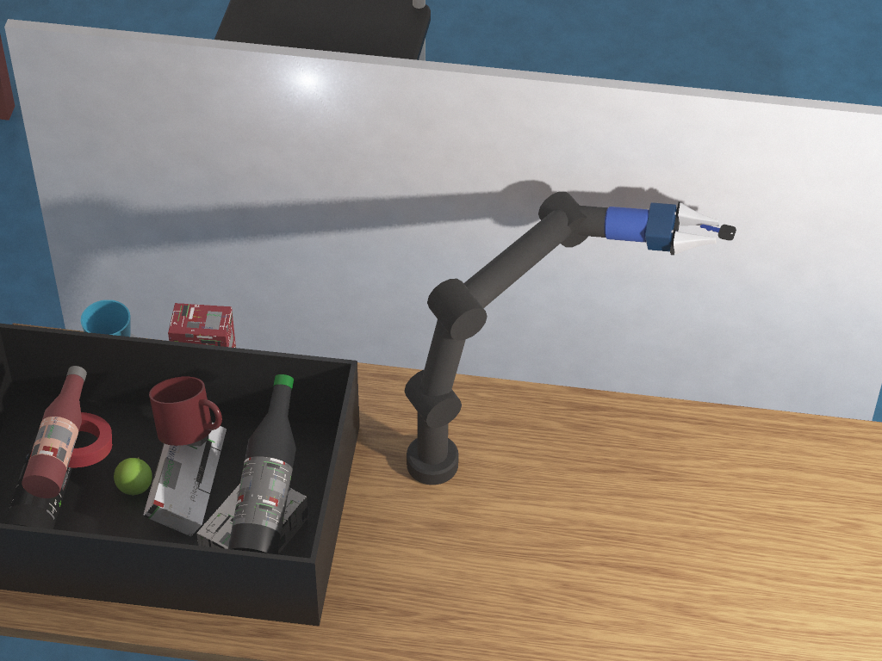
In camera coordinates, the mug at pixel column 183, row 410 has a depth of 3.19 m.
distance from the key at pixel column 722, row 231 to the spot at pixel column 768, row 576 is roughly 0.57 m
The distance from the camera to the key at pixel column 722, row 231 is 3.31 m.
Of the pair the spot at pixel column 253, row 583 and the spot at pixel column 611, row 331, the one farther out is the spot at pixel column 611, row 331.
